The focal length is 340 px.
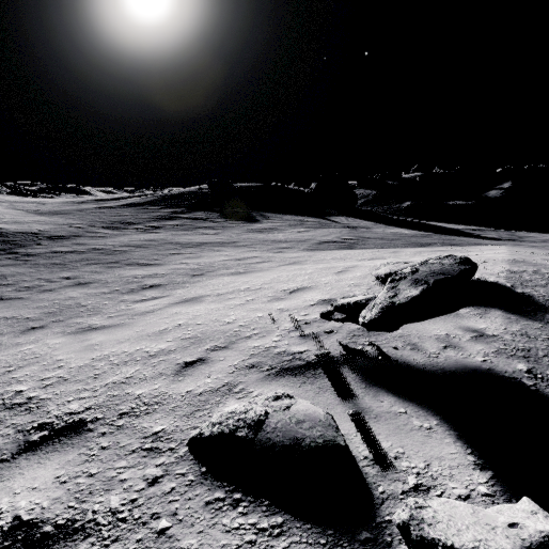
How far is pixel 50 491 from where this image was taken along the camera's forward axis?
218 centimetres

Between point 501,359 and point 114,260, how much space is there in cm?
1172

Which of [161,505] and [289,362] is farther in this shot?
[289,362]

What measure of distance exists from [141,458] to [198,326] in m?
2.60

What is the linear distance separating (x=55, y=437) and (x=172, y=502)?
4.72 ft

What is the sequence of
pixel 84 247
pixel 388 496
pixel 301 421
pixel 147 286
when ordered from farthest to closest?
pixel 84 247 → pixel 147 286 → pixel 301 421 → pixel 388 496

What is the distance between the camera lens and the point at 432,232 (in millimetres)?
20871

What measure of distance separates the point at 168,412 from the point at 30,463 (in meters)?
1.02

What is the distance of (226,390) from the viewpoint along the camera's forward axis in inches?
122

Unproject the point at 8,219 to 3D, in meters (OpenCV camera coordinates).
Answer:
(-15.89, -3.28, 19.52)

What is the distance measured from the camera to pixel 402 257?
363 inches

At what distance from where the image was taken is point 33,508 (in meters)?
2.05

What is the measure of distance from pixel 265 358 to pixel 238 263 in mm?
7330

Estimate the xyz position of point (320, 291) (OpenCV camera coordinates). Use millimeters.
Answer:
(761, 273, 5759)

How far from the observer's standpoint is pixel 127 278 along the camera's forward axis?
938cm

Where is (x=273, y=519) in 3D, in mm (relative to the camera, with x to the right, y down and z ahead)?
(-8, 1272, 1806)

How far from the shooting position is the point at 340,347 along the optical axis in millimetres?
3614

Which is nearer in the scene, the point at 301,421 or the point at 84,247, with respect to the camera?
the point at 301,421

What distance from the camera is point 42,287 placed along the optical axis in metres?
8.76

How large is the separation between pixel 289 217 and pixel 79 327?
18.9 metres

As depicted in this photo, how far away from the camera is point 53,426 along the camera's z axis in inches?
115

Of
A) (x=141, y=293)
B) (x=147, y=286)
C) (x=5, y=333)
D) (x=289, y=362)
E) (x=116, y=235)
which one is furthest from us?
(x=116, y=235)

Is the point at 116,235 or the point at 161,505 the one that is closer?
the point at 161,505
